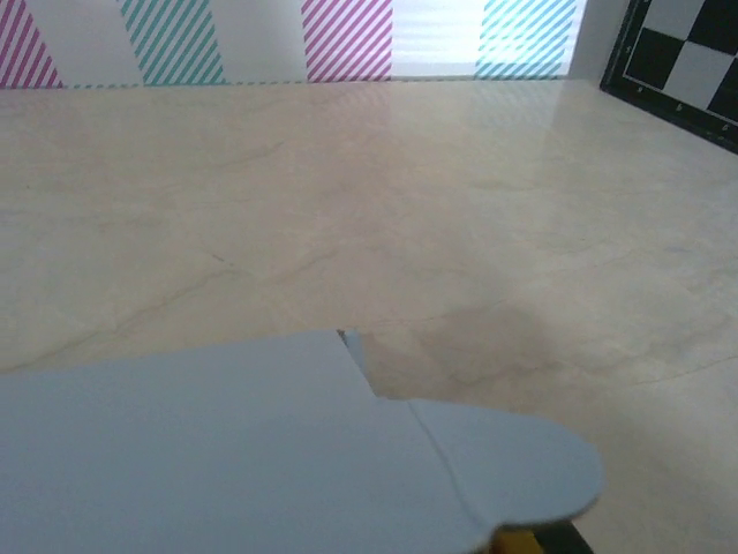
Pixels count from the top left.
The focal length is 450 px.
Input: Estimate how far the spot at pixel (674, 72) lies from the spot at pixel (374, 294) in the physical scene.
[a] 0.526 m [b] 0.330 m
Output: [b]
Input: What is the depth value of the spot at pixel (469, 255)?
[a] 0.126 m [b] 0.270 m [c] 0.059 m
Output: [b]
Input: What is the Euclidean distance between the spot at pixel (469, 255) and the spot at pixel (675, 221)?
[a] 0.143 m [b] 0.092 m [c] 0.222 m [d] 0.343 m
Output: [a]
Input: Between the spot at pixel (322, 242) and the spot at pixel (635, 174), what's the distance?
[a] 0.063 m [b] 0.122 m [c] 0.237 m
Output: [c]
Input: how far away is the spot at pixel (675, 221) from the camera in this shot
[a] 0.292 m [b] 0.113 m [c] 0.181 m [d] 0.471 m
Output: [a]
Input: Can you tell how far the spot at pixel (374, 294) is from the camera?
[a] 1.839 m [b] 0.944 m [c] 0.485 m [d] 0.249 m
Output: [d]
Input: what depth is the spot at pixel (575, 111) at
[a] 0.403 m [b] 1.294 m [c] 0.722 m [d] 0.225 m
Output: [a]
